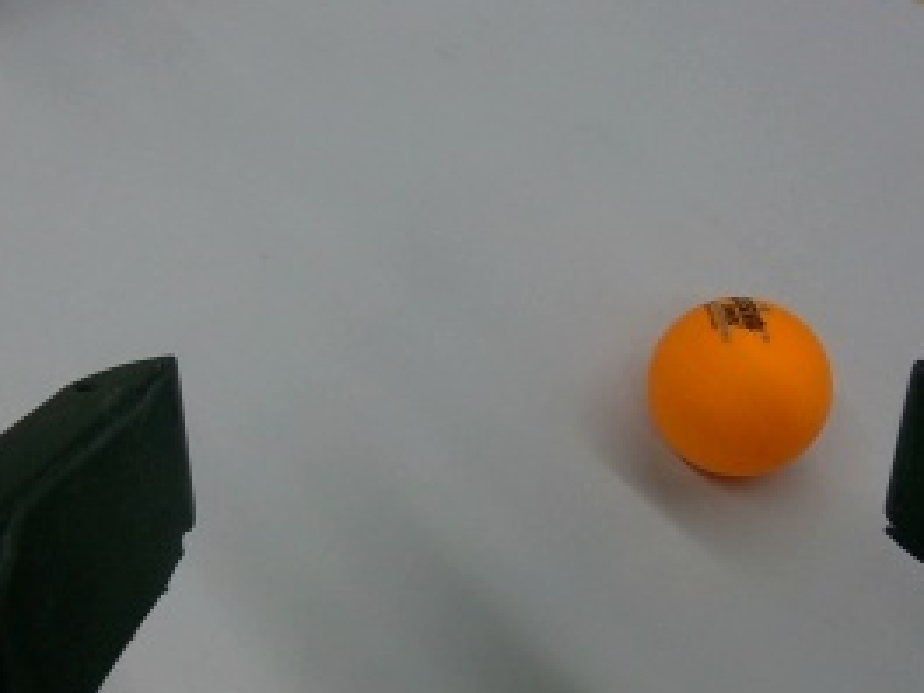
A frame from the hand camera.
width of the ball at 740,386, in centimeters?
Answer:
3.8 cm
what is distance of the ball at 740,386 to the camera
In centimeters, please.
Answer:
15.5 cm
